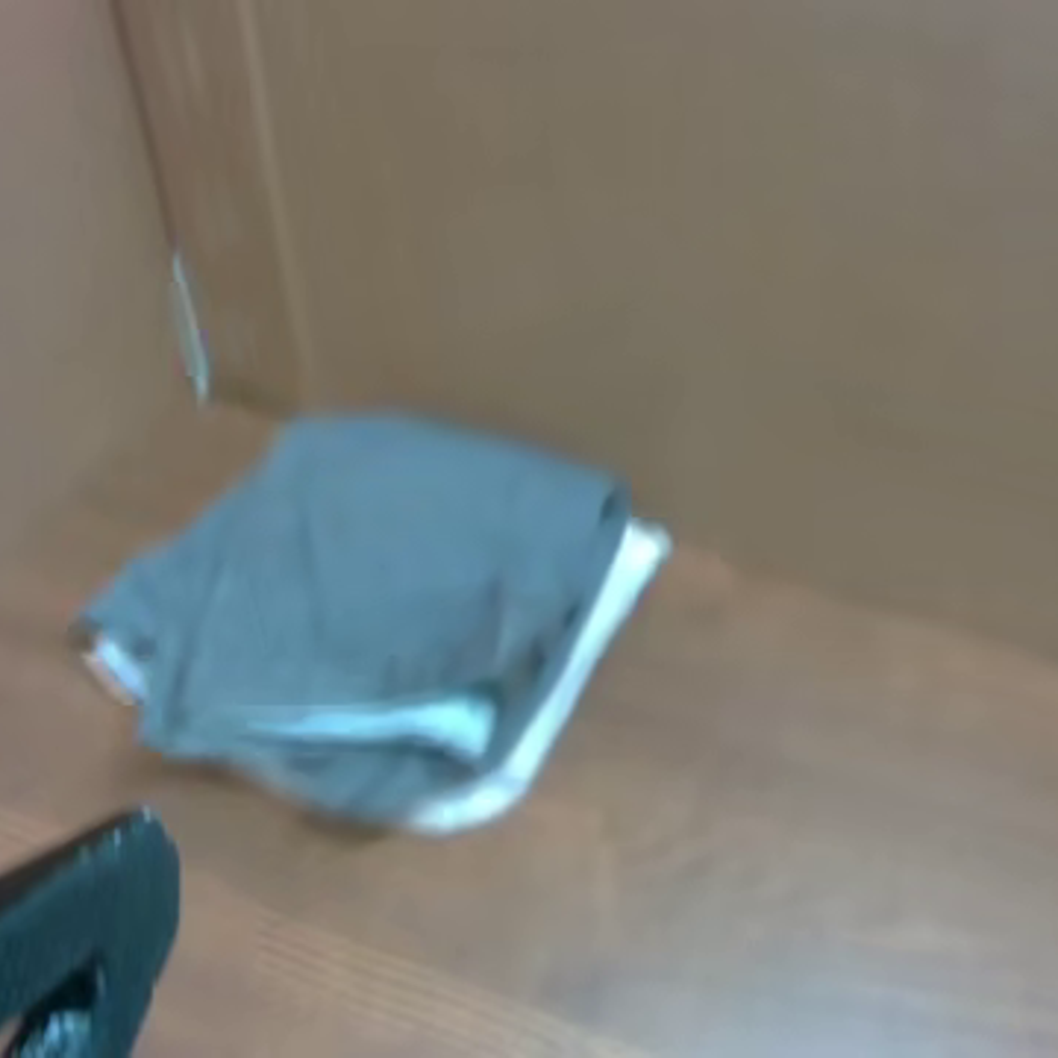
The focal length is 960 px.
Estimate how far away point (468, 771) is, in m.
0.561
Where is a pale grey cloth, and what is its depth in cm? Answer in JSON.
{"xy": [374, 586], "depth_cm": 58.2}
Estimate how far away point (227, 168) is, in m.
0.660
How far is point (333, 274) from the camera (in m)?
0.692
